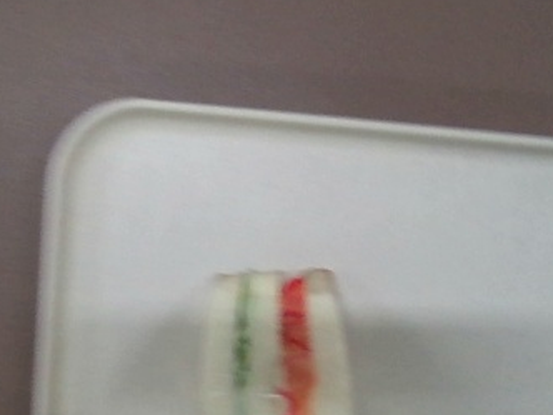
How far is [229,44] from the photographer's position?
263 millimetres

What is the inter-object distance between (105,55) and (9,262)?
91mm

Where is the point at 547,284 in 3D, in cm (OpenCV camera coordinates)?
(11.0, 3.2, 26.8)

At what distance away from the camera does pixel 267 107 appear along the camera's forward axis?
264 millimetres

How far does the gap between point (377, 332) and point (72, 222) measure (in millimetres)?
130

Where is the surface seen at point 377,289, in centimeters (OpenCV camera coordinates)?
(4.0, 3.3, 26.2)

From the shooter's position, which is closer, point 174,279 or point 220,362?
point 220,362

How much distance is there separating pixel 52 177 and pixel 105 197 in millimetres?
22

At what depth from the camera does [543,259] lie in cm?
26.8

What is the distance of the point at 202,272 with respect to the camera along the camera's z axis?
25.6 cm

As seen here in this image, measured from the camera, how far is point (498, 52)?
0.270m

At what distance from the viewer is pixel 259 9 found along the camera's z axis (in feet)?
0.868

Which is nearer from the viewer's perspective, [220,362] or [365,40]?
[220,362]

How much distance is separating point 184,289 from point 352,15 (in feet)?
0.415

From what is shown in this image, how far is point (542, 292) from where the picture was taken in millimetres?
268

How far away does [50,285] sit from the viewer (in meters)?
0.247

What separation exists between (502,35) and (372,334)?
0.129m

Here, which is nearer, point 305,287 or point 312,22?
point 305,287

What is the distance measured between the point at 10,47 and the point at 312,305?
15.6 cm

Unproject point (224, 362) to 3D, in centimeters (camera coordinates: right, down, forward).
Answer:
(-1.9, 5.5, 22.3)

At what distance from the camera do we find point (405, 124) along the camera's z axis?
10.45 inches
